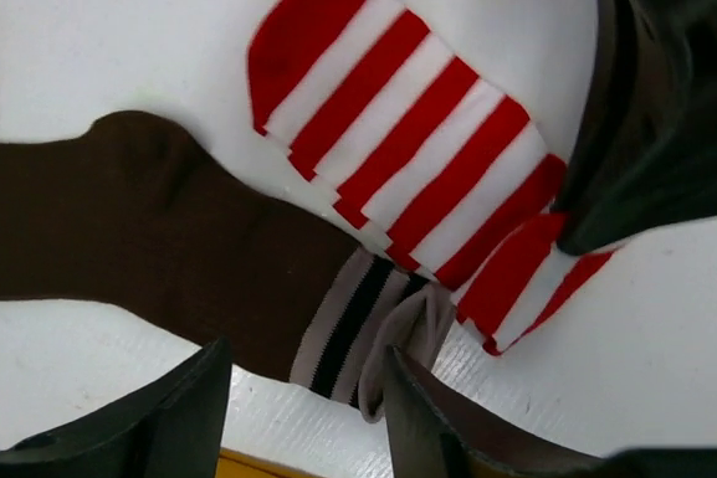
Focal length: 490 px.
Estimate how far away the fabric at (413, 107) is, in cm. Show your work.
True size ≈ 8.1 cm
Endpoints: (337, 194), (458, 57)
Size in the image = √((458 - 337)² + (194 - 57)²) = 183 px
Distance from the camera = focal length · true size / size in the image = 490 · 8.1 / 183 = 21.7 cm
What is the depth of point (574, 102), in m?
0.22
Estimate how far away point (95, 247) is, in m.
0.24
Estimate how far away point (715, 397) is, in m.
0.22
